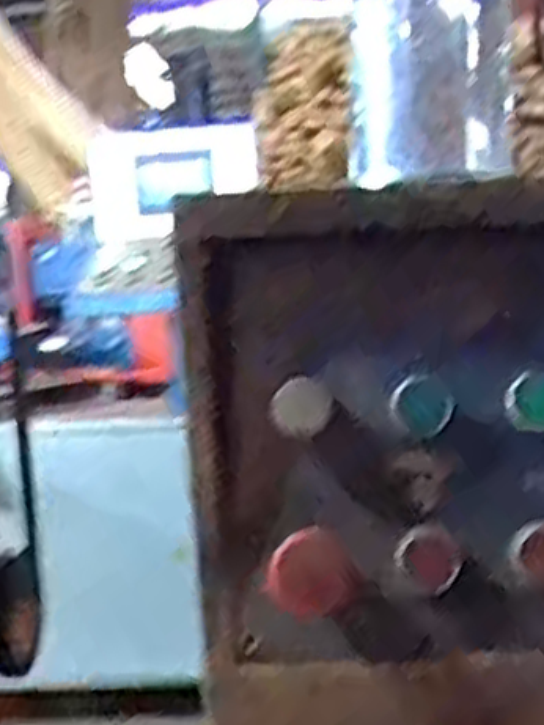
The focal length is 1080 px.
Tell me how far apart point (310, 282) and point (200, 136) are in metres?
1.958

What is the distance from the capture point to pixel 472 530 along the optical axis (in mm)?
507

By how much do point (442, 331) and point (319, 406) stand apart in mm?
66

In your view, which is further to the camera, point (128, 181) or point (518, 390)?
point (128, 181)

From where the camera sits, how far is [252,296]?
50.4cm

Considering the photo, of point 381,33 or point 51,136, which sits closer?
point 381,33

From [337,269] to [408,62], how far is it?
0.374ft

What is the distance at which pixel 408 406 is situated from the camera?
0.502 metres

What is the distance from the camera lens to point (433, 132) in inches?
20.31

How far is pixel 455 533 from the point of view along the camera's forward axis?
50.8 cm

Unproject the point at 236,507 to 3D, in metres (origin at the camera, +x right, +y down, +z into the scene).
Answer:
(-0.016, 0.068, 0.510)

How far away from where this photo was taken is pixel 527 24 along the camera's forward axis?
58.5 cm

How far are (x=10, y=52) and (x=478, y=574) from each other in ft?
8.293

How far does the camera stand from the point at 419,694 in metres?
0.513

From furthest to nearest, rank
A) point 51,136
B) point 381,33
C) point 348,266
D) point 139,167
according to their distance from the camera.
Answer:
point 51,136
point 139,167
point 381,33
point 348,266

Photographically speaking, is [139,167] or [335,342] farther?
[139,167]

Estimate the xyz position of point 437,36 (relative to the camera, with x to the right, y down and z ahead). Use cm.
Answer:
(7.8, -15.2, 50.0)

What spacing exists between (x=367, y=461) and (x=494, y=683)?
0.124 metres

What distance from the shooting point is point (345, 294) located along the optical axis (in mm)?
489

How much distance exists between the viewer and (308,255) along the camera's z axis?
485 millimetres

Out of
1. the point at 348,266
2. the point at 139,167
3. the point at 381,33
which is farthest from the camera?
the point at 139,167

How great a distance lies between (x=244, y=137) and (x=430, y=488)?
1897mm

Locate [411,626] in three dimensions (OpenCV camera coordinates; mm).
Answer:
(67, 126, 513)
